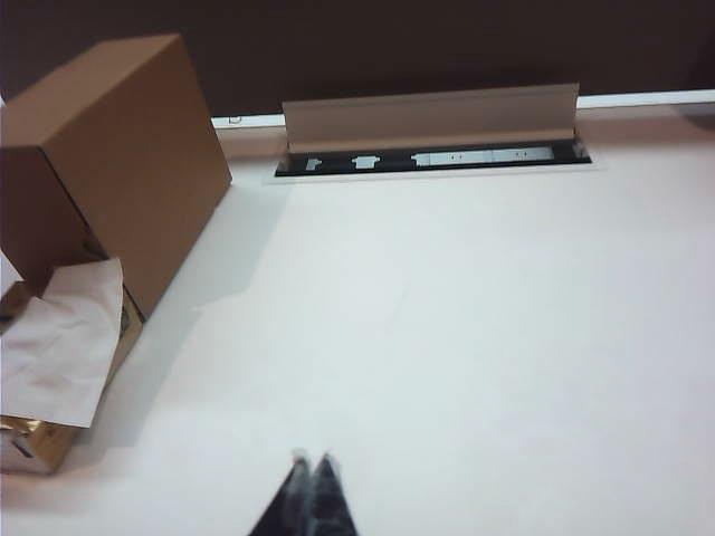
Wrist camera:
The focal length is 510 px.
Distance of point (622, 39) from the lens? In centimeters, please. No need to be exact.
61 cm
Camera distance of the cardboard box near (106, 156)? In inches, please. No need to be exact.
16 in
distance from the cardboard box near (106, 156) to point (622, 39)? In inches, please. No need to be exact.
23 in
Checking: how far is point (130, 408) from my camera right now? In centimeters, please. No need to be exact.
38 cm
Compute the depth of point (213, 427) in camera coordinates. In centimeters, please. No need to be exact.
36 cm
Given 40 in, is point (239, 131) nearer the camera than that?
yes
